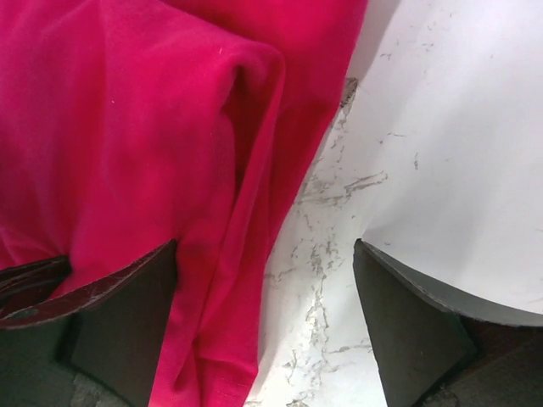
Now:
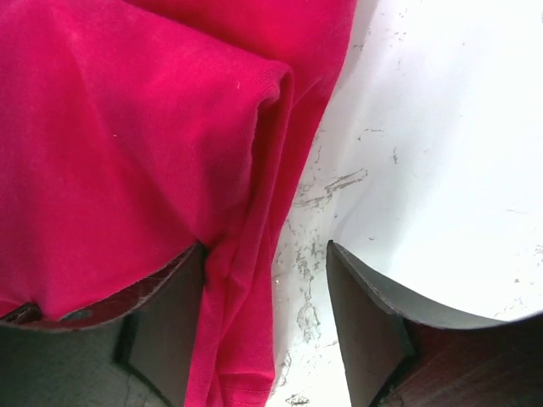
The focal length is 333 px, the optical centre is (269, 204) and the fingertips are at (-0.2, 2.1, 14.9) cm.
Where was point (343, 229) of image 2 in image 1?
[361, 230]
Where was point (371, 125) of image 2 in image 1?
[394, 129]
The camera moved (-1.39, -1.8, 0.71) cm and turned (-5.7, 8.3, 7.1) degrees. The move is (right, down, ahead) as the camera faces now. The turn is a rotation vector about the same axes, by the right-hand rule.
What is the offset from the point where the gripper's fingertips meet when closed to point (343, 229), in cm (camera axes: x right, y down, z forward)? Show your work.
Match in image 1: (361, 230)
Lens distortion: small
Without the rotation = (361, 230) rotated by (5.7, -8.3, -7.1) degrees = (311, 188)
Parallax in y = 188 - 229 = -41 px
Pixels from centre = 188 - 204 = -16 px
Depth = (focal length * move down - pixels from centre * move ahead) / parallax = (333 * (-1.8) - (-16) * 0.71) / (-41) = (-599.4 - (-11.36)) / (-41) = -588.04 / (-41) = 14.3 cm
Right of the camera = (x - centre x) * depth / focal length = (343 - 269) * 14.3 / 333 = 3.2 cm
Down from the camera = (y - centre y) * depth / focal length = (229 - 204) * 14.3 / 333 = 1.1 cm
Offset = (right, down, depth) - fingertips = (3.2, 1.1, 14.3) - (-0.2, 2.1, 14.9) = (3.4, -1.0, -0.6) cm
Would the fingertips close on that exact spot? maybe
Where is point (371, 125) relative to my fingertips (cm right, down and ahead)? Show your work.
Match in image 1: (394, 129)
Lens distortion: small
Without the rotation = (394, 129) rotated by (5.7, -8.3, -7.1) degrees = (332, 85)
Parallax in y = 85 - 125 = -40 px
Pixels from centre = 85 - 204 = -119 px
Depth = (focal length * move down - pixels from centre * move ahead) / parallax = (333 * (-1.8) - (-119) * 0.71) / (-40) = (-599.4 - (-84.49)) / (-40) = -514.91 / (-40) = 12.9 cm
Right of the camera = (x - centre x) * depth / focal length = (371 - 269) * 12.9 / 333 = 4.0 cm
Down from the camera = (y - centre y) * depth / focal length = (125 - 204) * 12.9 / 333 = -3.1 cm
Offset = (right, down, depth) - fingertips = (4.0, -3.1, 12.9) - (-0.2, 2.1, 14.9) = (4.2, -5.2, -2.0) cm
Would the fingertips close on that exact spot? no
